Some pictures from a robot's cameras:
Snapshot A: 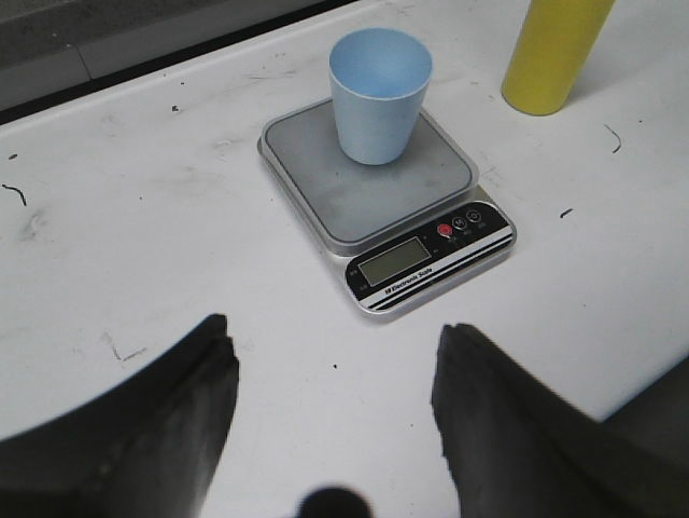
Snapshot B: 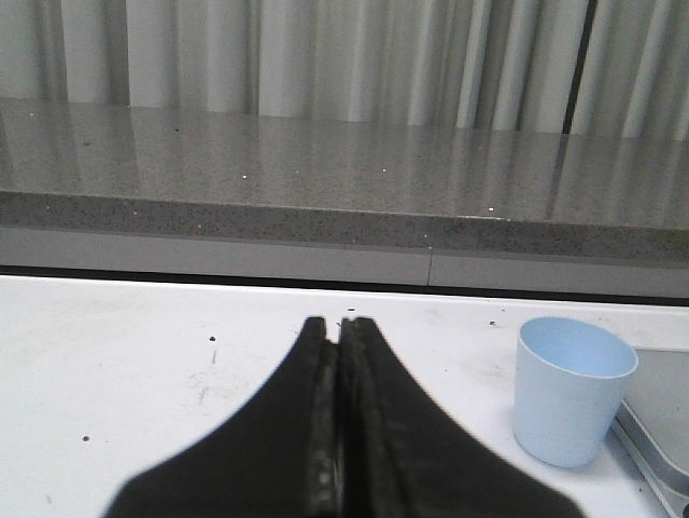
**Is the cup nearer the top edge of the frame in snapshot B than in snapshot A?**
no

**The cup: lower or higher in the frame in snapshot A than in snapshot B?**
higher

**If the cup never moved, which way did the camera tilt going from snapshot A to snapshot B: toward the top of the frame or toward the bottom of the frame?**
toward the top of the frame

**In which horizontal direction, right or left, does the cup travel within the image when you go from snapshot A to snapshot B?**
right

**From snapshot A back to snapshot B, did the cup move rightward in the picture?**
yes

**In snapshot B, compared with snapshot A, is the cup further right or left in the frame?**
right

